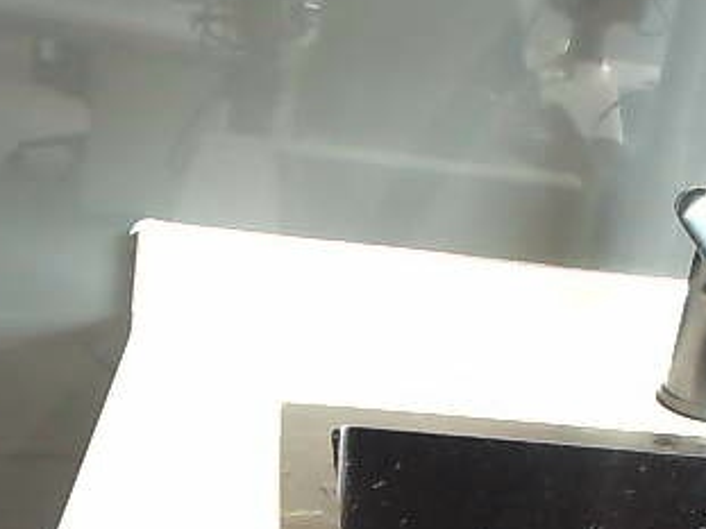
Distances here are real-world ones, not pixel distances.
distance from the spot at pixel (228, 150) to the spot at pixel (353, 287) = 11.0 cm
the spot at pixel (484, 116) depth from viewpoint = 61.4 cm
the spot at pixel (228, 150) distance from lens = 60.4 cm
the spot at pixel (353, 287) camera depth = 62.4 cm
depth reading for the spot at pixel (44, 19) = 57.2 cm
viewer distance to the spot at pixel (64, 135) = 59.1 cm
